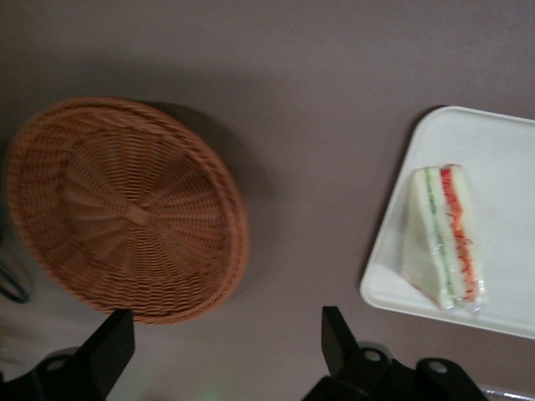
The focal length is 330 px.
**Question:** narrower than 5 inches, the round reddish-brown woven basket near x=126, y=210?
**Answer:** No

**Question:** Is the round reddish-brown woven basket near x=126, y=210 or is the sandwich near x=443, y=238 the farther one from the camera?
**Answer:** The round reddish-brown woven basket

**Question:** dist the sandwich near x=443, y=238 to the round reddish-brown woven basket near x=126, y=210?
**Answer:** Around 37.6 centimeters

